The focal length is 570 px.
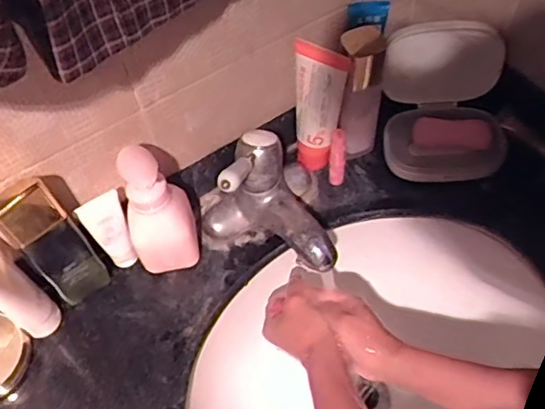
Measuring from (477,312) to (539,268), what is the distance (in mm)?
91

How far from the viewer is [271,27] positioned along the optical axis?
1.700ft

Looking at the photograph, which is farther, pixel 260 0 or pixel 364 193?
pixel 364 193

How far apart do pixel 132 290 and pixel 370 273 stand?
27.7 centimetres

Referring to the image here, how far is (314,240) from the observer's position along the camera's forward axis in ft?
1.771

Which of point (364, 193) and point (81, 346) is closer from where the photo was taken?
point (81, 346)

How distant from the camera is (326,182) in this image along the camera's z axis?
0.644 m

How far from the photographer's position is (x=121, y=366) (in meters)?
0.550

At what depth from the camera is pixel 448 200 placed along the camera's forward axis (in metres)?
0.633

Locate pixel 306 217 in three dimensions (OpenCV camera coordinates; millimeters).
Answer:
(33, 12, 556)

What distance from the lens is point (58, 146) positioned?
0.478 meters

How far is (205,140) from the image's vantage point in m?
0.582

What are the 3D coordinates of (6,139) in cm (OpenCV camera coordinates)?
(-20.9, -5.1, 44.3)

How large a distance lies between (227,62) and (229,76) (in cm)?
1.8

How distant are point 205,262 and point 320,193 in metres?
0.149

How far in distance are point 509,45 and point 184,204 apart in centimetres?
38.8

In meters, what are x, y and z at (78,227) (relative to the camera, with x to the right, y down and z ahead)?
(-0.179, 0.021, 0.521)

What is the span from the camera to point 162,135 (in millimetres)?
540

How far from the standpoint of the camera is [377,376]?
1.745 feet

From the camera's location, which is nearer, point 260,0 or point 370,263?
point 260,0

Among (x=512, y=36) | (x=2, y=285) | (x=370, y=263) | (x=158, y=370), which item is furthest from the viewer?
(x=370, y=263)

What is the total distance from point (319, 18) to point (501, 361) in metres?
0.448

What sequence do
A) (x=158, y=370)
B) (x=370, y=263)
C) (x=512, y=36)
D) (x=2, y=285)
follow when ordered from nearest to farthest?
(x=2, y=285), (x=158, y=370), (x=512, y=36), (x=370, y=263)
